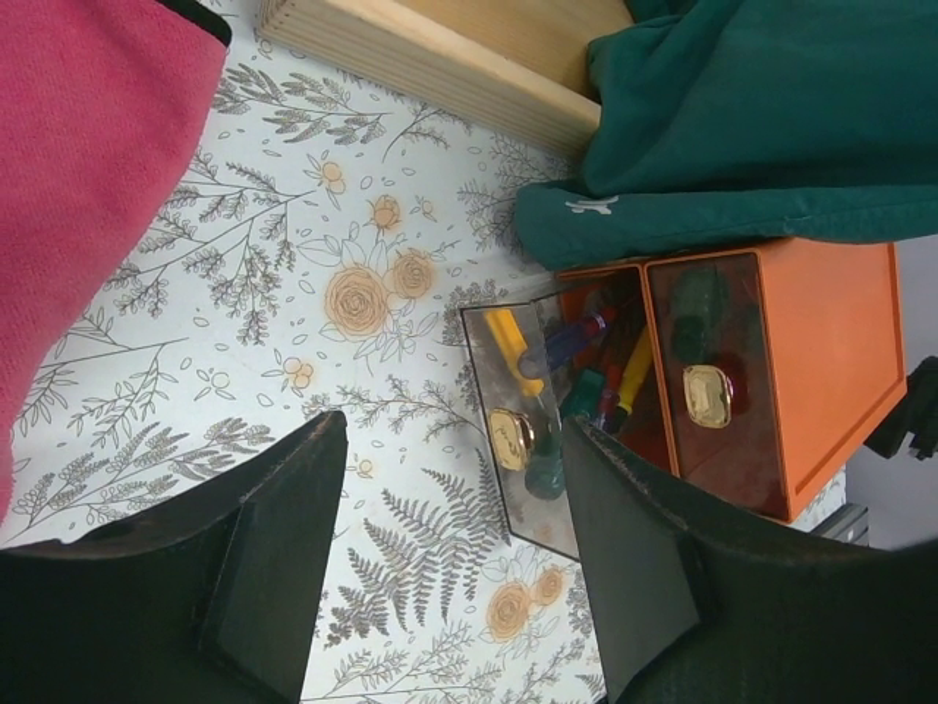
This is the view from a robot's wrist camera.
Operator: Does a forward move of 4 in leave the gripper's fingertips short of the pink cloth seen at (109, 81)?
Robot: yes
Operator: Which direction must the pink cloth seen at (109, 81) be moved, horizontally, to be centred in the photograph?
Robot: right
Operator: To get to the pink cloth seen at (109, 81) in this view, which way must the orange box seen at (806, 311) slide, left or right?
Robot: left
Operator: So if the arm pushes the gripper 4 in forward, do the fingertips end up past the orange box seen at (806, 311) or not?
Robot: no
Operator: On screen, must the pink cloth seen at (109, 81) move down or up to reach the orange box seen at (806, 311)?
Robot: down
